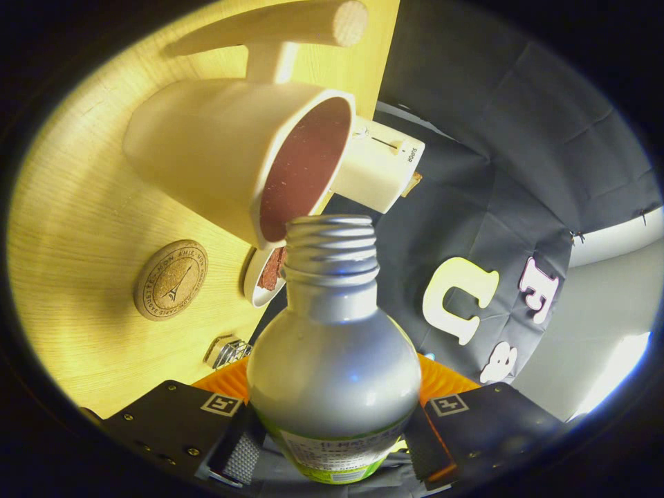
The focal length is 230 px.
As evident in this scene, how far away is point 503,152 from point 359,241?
1.090 meters

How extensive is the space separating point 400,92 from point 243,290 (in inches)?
38.53

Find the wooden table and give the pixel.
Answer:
(75,228)

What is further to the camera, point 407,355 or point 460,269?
point 460,269

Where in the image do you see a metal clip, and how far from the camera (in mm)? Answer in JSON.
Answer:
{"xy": [227, 352], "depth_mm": 321}

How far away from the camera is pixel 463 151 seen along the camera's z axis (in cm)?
80.0

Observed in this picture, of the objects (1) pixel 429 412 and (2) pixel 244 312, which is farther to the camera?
(2) pixel 244 312

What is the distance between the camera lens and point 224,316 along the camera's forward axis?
0.328m

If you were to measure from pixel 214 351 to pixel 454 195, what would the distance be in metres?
0.924

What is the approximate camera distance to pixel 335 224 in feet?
0.249

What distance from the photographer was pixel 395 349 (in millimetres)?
76

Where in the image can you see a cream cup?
(221, 149)

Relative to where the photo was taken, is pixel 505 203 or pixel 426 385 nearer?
pixel 426 385

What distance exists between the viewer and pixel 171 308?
0.170 m

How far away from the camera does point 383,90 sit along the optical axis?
70.7 centimetres

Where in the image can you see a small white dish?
(263,277)

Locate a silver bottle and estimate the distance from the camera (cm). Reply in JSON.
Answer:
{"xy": [332, 353], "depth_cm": 6.9}

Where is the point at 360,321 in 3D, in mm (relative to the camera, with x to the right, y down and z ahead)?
(10, 30, 78)

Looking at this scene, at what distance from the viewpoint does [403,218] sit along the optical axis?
74.1cm

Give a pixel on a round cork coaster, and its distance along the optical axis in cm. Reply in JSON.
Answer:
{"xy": [170, 280], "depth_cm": 15.6}

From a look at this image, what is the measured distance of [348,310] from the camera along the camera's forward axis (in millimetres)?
76

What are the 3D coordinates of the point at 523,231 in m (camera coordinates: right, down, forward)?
(0.897, -0.109, 0.779)

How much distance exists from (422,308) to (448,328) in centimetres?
15.4
